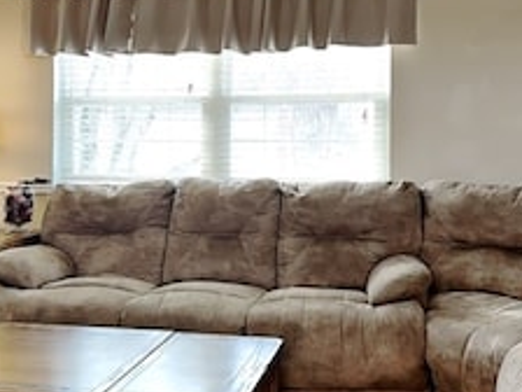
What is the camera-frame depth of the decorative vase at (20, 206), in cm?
452.7
